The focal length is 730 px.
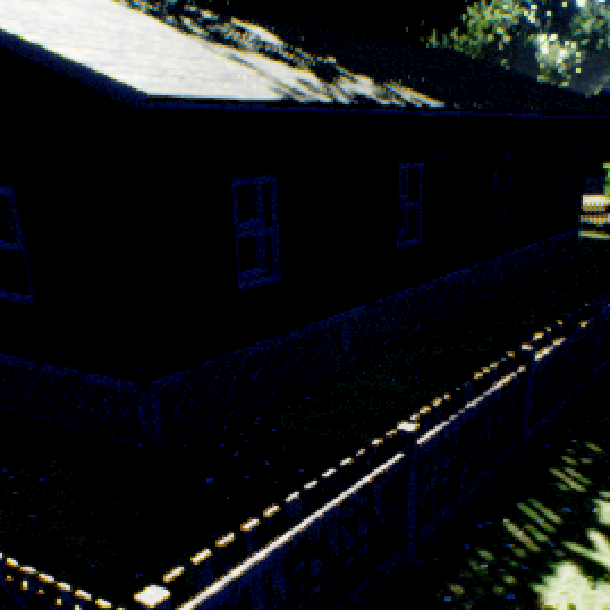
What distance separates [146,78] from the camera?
8.65m

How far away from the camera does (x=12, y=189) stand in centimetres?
1055

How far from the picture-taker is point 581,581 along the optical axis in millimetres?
6599

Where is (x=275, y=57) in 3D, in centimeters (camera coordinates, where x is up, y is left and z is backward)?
(388, 48, -1324)

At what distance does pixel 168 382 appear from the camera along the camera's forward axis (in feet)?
33.0

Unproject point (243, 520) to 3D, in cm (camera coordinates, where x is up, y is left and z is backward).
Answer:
(-252, 71, -808)

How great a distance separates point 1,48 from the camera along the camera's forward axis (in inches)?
397

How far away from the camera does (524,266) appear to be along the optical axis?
2194cm

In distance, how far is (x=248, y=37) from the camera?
1486 cm

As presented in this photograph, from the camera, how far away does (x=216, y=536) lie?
7.73 metres

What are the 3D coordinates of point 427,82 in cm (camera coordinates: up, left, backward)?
(432, -253, -1625)

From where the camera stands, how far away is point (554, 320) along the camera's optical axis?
17.3m
